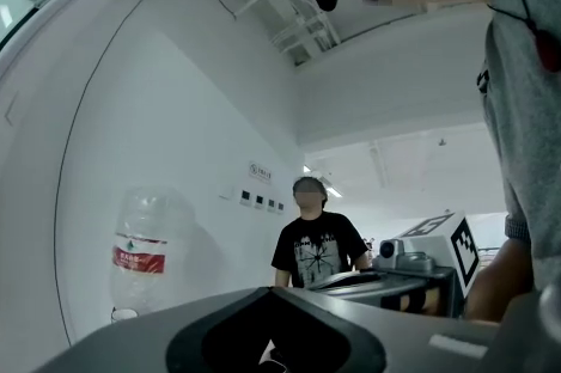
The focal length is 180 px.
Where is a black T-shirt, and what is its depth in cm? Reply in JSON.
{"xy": [317, 249], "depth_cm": 90.7}
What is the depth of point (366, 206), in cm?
521.3
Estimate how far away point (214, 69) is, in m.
1.01
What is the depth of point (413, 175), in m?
3.70
